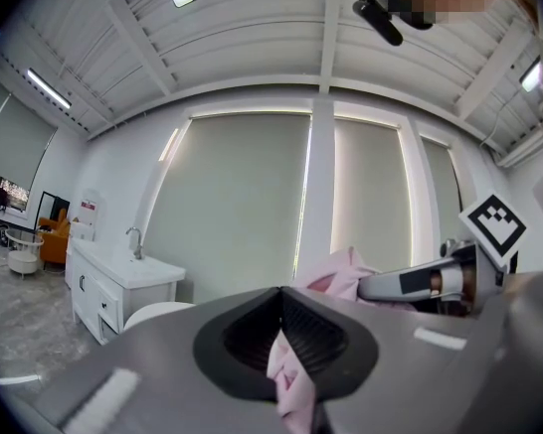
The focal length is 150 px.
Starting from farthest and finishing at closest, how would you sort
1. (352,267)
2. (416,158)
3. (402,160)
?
(402,160) > (416,158) > (352,267)

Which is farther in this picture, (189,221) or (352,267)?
(189,221)

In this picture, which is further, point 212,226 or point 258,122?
point 258,122

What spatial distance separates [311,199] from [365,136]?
954mm

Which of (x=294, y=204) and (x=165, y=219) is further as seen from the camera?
(x=165, y=219)

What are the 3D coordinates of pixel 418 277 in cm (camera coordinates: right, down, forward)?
(13.7, 5.9, 9.8)

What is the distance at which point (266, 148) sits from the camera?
1.319 m

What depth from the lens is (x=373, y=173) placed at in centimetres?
111.6

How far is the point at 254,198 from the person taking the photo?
3.977 ft

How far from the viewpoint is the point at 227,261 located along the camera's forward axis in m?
1.120

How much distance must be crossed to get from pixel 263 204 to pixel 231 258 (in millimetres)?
494

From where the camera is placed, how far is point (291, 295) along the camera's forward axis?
0.306ft

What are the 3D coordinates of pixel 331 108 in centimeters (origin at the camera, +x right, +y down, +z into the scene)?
(56.4, -105.5, 119.0)

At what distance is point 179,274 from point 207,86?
1.879 m

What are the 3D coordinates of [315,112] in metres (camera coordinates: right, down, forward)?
(0.402, -0.988, 1.202)

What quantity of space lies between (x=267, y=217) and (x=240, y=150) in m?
0.726

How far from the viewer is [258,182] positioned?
4.077ft

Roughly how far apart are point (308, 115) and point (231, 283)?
5.676ft

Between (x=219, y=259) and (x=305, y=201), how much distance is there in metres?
0.796

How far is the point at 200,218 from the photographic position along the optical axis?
1.244m

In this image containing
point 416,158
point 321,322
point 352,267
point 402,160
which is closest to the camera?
point 321,322

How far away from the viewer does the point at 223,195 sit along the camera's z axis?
1264 mm

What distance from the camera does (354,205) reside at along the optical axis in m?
1.084
